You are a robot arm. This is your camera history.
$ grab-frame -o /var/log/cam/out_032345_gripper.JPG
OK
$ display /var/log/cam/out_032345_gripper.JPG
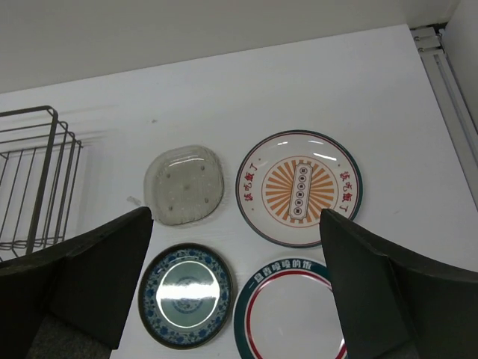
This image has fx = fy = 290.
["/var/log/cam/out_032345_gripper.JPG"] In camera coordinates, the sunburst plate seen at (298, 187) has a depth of 487mm.
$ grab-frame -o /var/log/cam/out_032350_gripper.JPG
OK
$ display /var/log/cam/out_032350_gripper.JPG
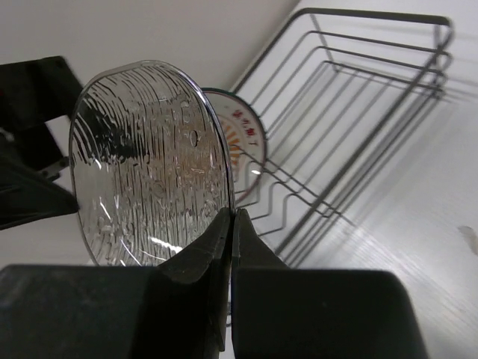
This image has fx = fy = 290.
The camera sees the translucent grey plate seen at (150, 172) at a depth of 183mm.
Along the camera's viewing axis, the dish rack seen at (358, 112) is 434mm out.
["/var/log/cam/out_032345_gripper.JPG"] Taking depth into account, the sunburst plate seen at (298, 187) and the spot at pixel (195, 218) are 182mm apart.
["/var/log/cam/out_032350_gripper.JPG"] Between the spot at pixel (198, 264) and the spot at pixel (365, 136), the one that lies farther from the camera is the spot at pixel (365, 136).
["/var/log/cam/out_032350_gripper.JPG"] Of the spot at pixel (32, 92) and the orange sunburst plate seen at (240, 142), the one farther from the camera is the orange sunburst plate seen at (240, 142).
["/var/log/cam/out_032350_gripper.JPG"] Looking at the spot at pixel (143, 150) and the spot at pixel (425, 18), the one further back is the spot at pixel (425, 18).
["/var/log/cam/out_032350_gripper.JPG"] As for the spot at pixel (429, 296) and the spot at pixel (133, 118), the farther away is the spot at pixel (429, 296).
